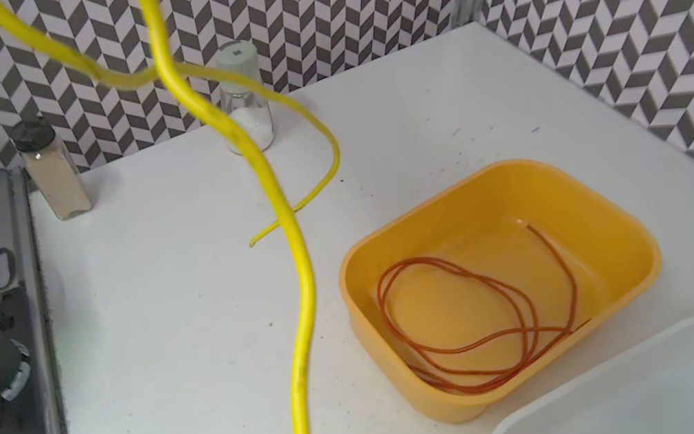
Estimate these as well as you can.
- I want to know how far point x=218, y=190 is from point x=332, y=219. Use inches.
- I get 6.4 in.
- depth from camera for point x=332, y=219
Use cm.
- It's roughly 57.0 cm from the lens.
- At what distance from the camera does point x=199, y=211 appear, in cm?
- I'd estimate 58.0 cm.
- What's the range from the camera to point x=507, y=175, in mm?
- 533 mm, roughly.
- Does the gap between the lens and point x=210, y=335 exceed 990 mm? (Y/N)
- N.
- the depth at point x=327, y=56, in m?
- Its depth is about 0.765 m.
